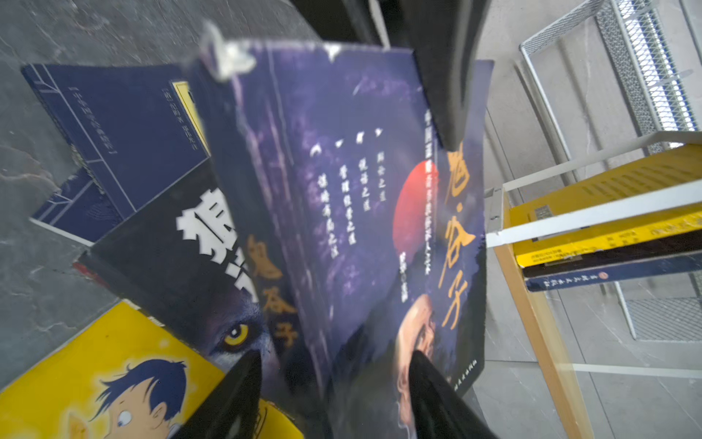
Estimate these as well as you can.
Q1. If the robot picked up the yellow book near column 612, row 188 and carried it to the dark blue paperback near column 357, row 206, would that object end up farther from the camera or closer to it than where it started?
A1. closer

Q2. Down or up in the image: which way moves the gripper away from the dark blue paperback near column 357, row 206?
A2. down

Q3. Toward the dark blue paperback near column 357, row 206: must the yellow book near column 612, row 188 shift left or right in the frame?
A3. left

